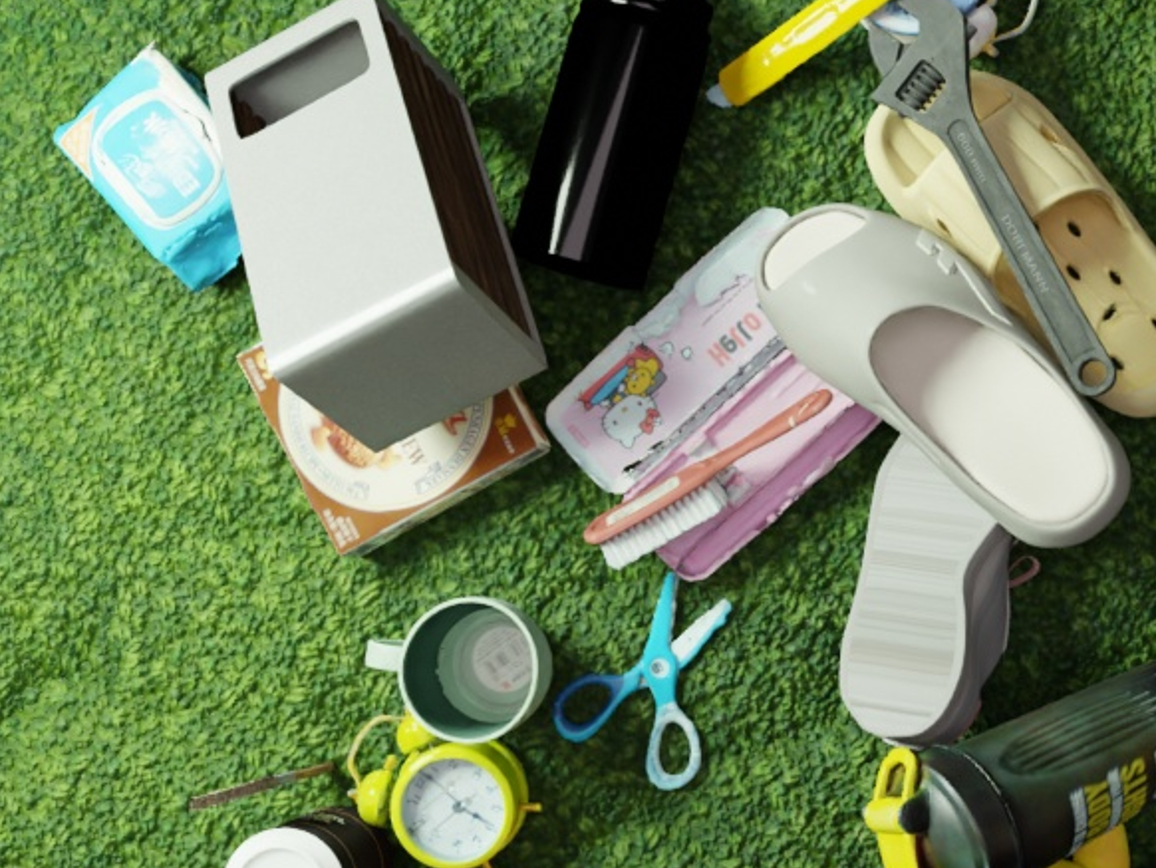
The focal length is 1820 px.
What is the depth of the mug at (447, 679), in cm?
109.7
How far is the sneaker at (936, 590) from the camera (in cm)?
109.8
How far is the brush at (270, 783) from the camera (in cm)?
108.1
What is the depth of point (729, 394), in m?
1.111
